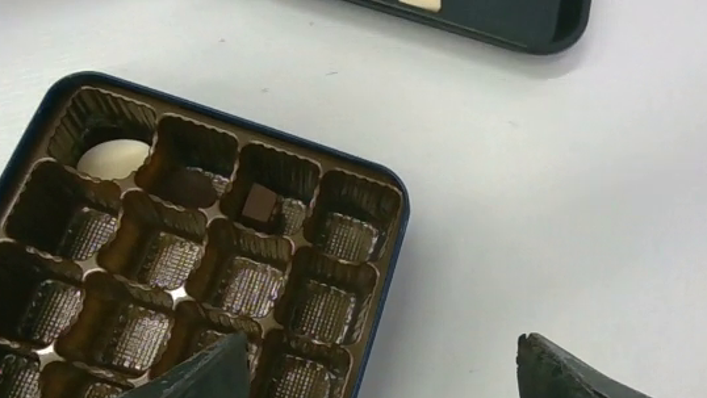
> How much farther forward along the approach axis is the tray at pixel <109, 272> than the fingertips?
That'd be 87 millimetres.
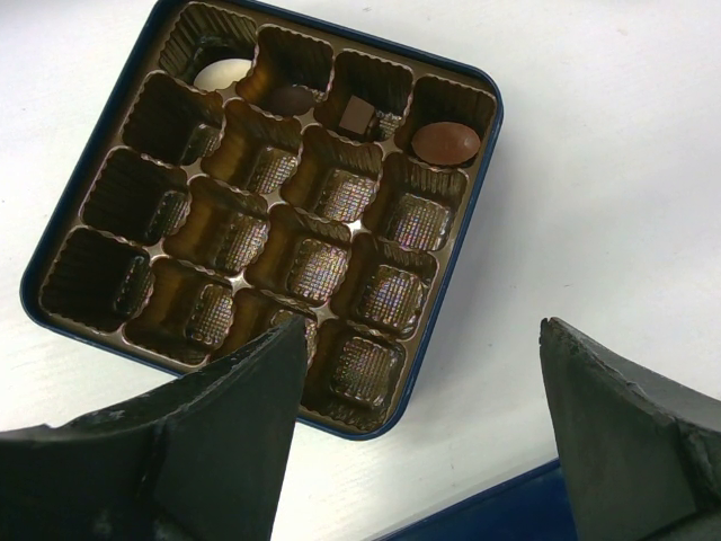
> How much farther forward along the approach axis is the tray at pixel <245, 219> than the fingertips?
That'd be 116 millimetres.
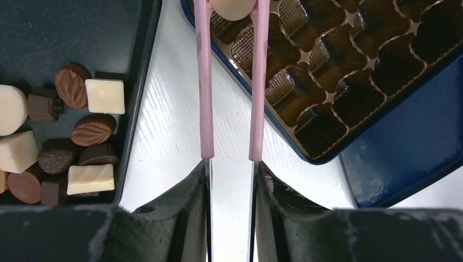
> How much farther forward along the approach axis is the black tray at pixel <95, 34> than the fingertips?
That'd be 94 millimetres.
